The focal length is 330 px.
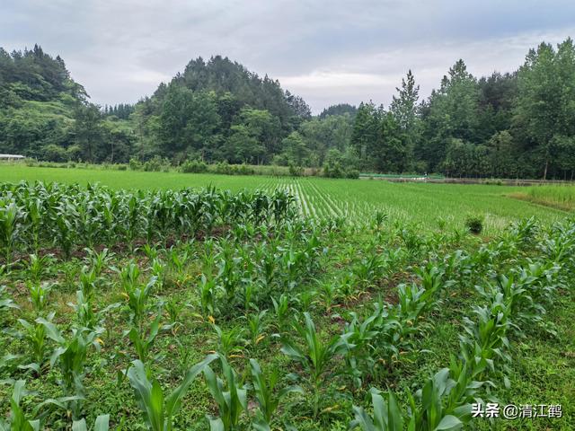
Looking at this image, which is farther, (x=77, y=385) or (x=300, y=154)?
(x=300, y=154)

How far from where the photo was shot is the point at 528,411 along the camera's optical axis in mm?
2451

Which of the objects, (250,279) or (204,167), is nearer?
(250,279)

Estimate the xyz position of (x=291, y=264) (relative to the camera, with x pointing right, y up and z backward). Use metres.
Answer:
(0.05, -0.63, -4.20)

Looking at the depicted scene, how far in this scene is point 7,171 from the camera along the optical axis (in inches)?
990

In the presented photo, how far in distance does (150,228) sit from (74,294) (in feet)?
6.52

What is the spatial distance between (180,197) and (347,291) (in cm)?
417

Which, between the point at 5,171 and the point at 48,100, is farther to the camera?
the point at 48,100

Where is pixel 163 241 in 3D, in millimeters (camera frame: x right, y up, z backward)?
(-2397, -497, -6336)

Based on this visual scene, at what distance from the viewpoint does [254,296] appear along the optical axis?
3.88m

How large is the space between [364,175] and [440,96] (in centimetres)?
2446

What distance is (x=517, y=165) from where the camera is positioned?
4078cm

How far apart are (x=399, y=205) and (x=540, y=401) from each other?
13.0 metres

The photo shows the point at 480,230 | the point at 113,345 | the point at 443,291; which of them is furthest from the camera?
the point at 480,230

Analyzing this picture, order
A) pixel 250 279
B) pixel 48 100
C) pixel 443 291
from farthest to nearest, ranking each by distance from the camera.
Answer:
pixel 48 100 > pixel 443 291 > pixel 250 279

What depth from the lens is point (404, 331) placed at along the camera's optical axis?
2.83 meters

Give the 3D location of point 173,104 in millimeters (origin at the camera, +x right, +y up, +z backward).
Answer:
(-19520, 19057, -56094)

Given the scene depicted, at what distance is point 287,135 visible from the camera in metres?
64.8

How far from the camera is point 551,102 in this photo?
37.6 m

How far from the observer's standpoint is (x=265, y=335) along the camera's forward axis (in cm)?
338

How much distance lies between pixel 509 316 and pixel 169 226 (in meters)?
5.96

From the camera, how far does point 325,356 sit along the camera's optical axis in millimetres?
2369

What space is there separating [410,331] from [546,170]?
47.5 m
